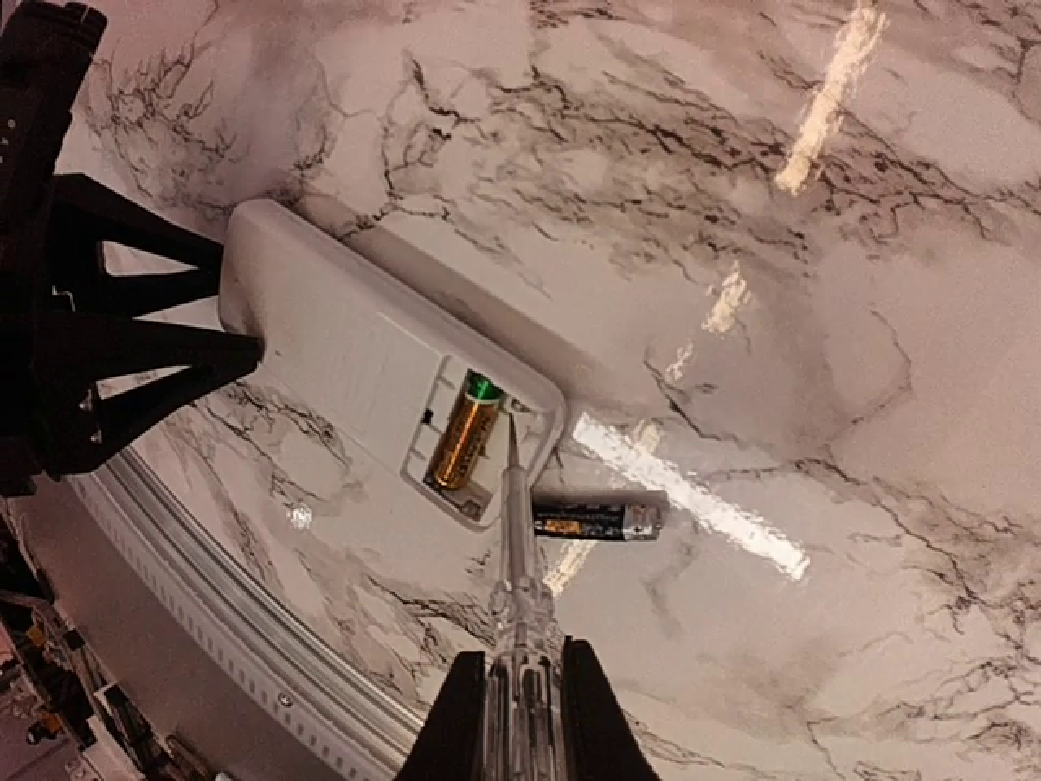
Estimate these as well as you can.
Query: The gold battery at 475,414 — how wide is it in reality, in centimeters? Leave out the unit.
Result: 1
Query: What's the straight distance from the gold battery at 475,414 over to the dark battery at 576,521, in centimeters? Leave out the unit.
Result: 4
